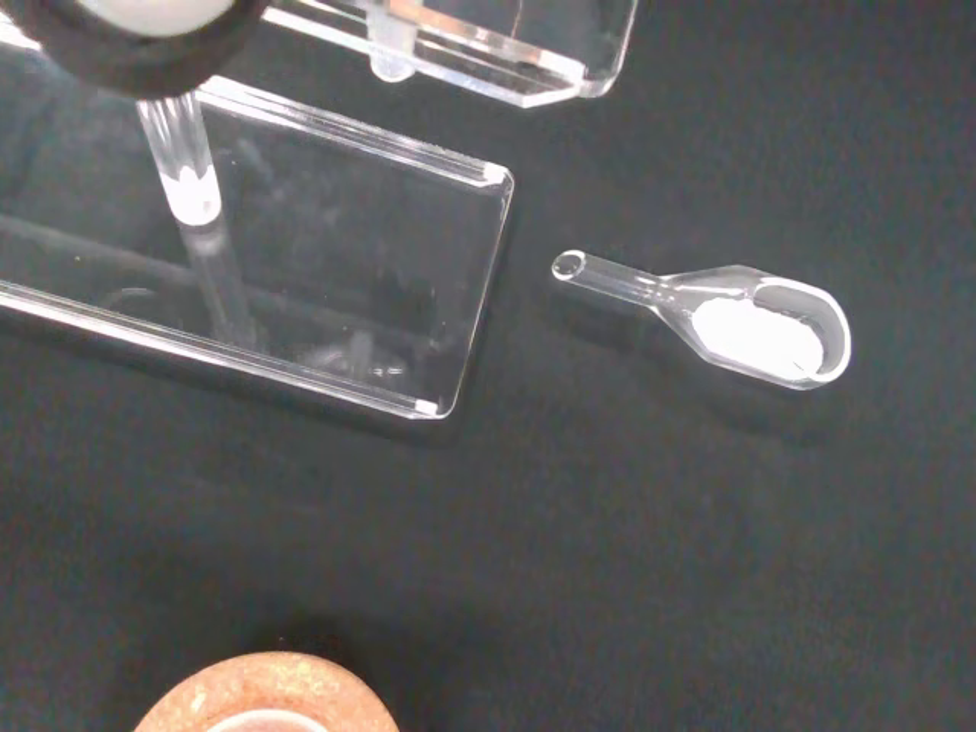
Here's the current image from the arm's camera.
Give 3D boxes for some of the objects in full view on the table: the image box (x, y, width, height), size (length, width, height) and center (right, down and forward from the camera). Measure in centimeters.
glass weighing funnel: [552, 250, 299, 140]; [10.3, 3.2, 2.3]; [7.4, -1.8, 31.8] cm

